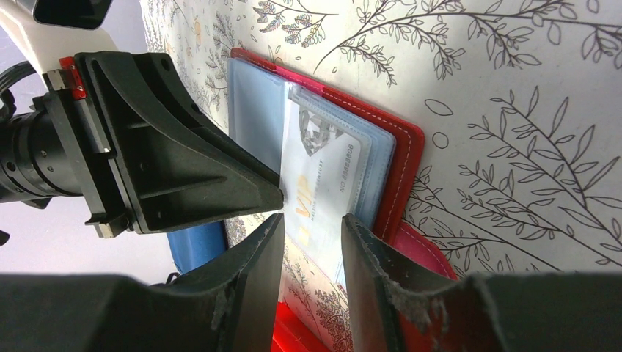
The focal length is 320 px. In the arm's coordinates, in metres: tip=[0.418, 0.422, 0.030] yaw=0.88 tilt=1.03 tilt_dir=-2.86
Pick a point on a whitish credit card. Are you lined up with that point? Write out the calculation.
Whitish credit card: at (323, 183)
Where the gripper would land if lowered straight down: (336, 210)
Gap right in the picture ≈ -0.010 m
Gap up in the picture ≈ 0.012 m
Picture right, in the arm's axes = (cos(yaw), sin(yaw)) = (cos(0.88), sin(0.88)) = (0.637, 0.771)
Picture up, in the arm's axes = (-sin(yaw), cos(yaw)) = (-0.771, 0.637)
Move = gap right × picture right + gap up × picture up = -0.010 × (0.637, 0.771) + 0.012 × (-0.771, 0.637) = (-0.016, 0.000) m
Goal = tip + move = (0.418, 0.422) + (-0.016, 0.000) = (0.402, 0.422) m
Distance to move = √((-0.016)² + 0.000²) = 0.016 m
Lined up (within 0.02 m)? 0.016 < 0.02, so yes
